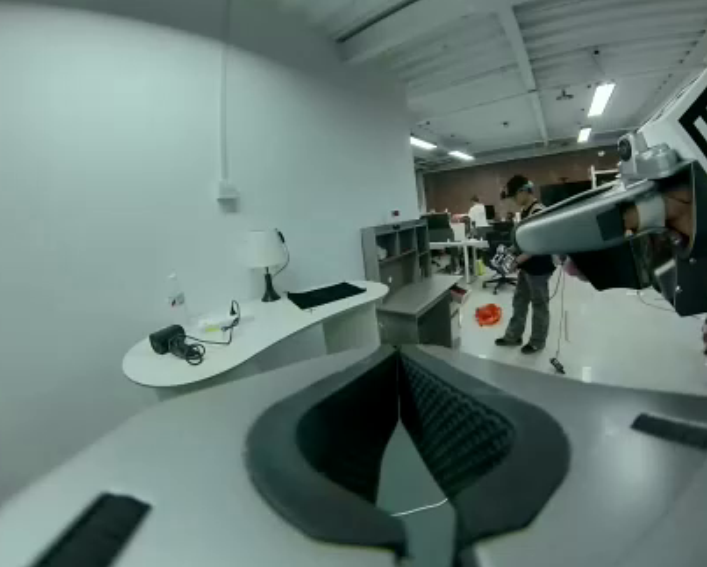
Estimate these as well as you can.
camera to the spot at <381, 99> distance pls
[millimeters] Answer: 2049
Could you work out the distance between the dryer at <167, 341> and the spot at <186, 86> in millimeters? Answer: 1135
Estimate the real-world distance between the spot at <206, 381> and the spot at <235, 64>. [millimeters] Answer: 1517
how far away is the dryer at <167, 341> from the camera in this shot
[millimeters] Answer: 868
